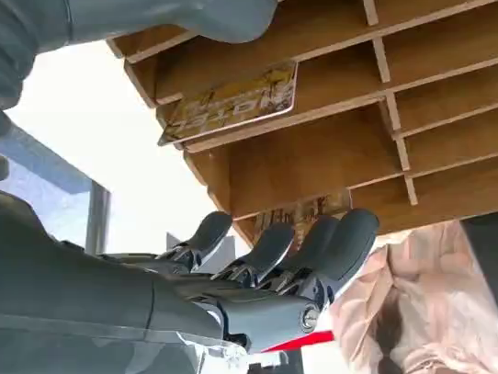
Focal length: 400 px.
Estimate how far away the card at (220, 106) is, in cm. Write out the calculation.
Actual size: about 5.7 cm
Opposite edges: (164, 124), (295, 83)
Size in pixels = sqrt((295 - 164)^2 + (124 - 83)^2) = 137 px
Distance = focal length * actual size / size in pixels = 400 * 5.7 / 137 = 16.6 cm
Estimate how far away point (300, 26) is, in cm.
17.5
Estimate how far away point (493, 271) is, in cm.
19.7
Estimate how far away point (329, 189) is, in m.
0.221
